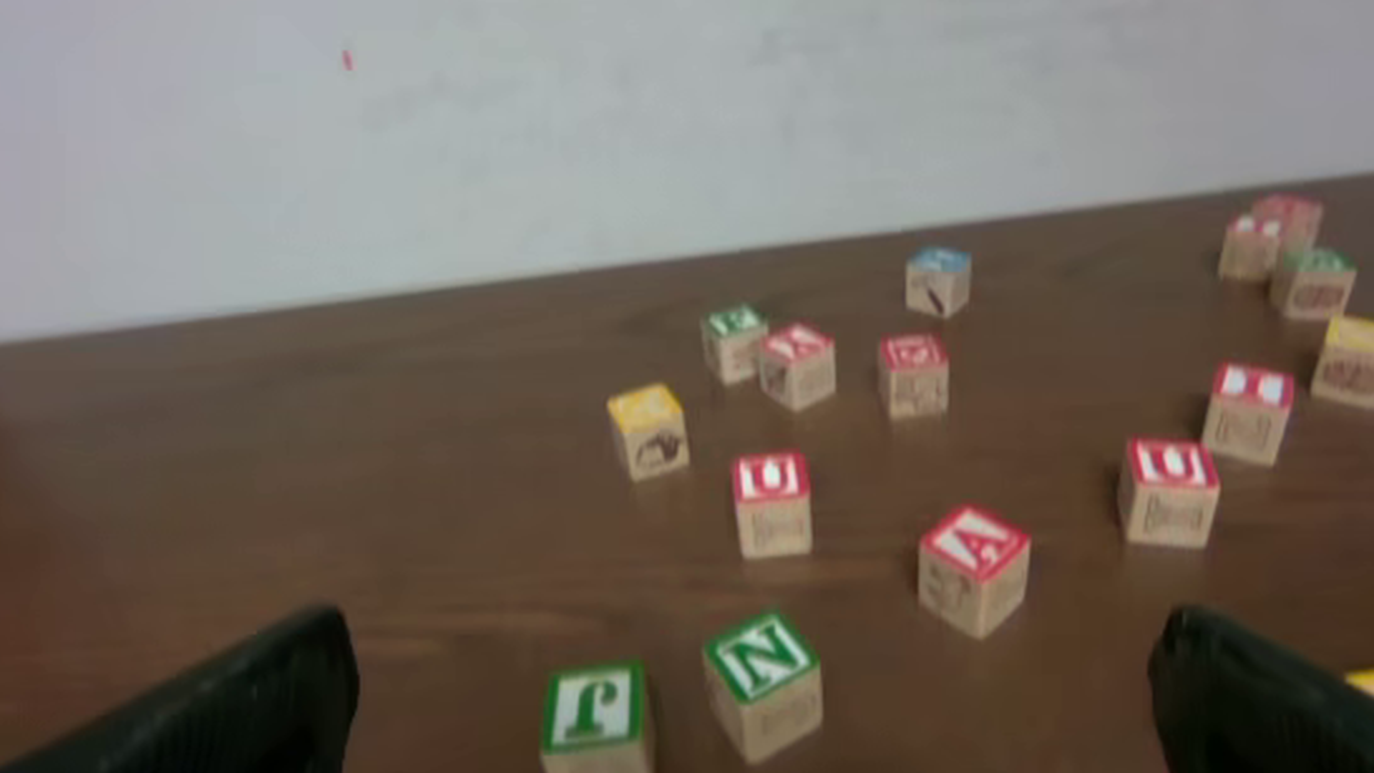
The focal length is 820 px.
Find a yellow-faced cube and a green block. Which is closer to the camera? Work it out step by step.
Yellow-faced cube: at (647, 414), depth ≈ 38.8 cm
Green block: at (597, 693), depth ≈ 25.4 cm
Depths: 25.4 < 38.8
Answer: green block
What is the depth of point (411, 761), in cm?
27.4
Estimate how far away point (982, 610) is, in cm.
28.7
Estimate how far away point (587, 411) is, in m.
0.449
